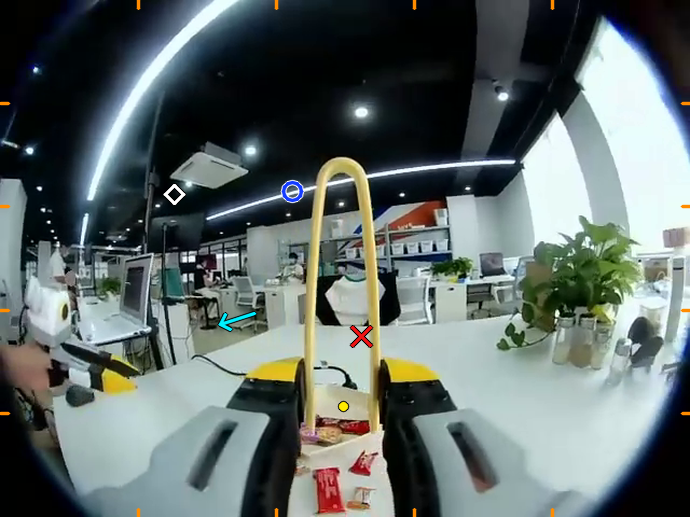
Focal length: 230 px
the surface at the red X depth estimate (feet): 2.9
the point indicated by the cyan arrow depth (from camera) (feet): 12.9
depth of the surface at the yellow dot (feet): 1.2
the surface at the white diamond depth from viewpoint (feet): 12.0
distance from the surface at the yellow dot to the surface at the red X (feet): 1.7
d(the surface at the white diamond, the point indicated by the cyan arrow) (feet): 9.5
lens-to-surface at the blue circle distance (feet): 13.7
